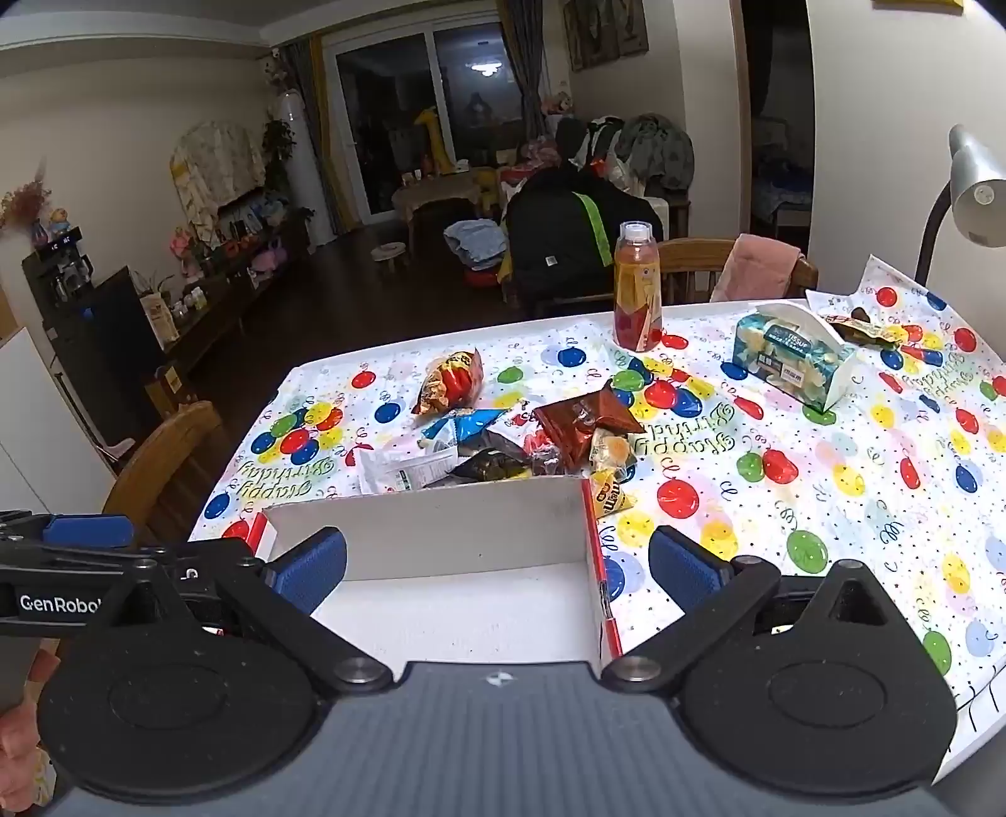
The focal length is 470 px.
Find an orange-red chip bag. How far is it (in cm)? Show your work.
Position in the image: (450, 380)
Edges: (423, 384), (481, 380)
Size in the image = √((481 − 423)² + (384 − 380)²) = 58 px
Actual size ≈ 7.5 cm
Depth = focal length × actual size / size in the image = 470 × 7.5 / 58 = 60.8 cm
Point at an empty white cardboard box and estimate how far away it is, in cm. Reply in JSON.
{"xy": [427, 528], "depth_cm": 38.5}
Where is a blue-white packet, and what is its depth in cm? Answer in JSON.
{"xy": [465, 424], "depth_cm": 53.4}
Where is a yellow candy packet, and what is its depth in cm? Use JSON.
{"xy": [610, 494], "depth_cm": 43.9}
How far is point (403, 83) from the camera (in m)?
3.867
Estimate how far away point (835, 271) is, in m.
1.012
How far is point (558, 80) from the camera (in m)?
3.819
